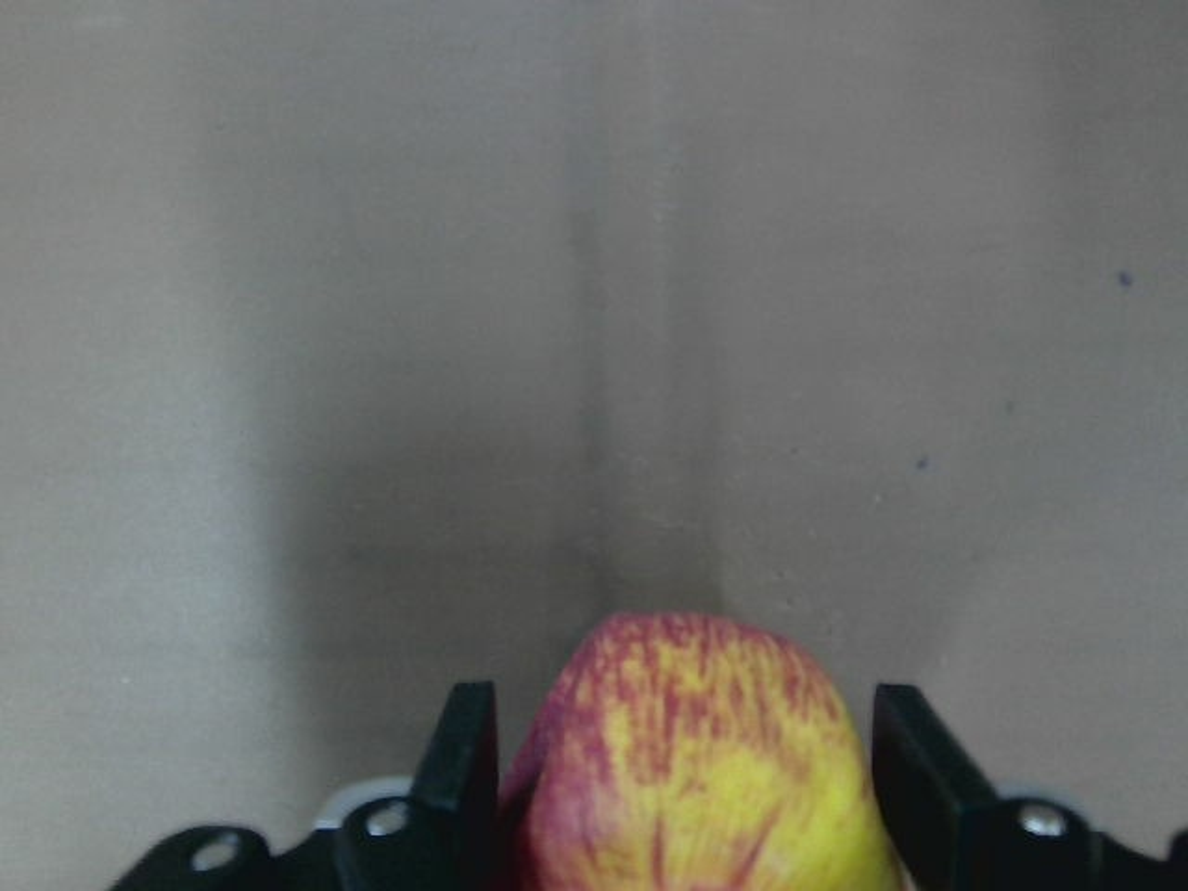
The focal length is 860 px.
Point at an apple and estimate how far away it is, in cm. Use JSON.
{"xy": [691, 760], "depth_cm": 11.5}
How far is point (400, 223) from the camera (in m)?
0.162
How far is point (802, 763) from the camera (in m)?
0.121
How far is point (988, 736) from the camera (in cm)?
16.8
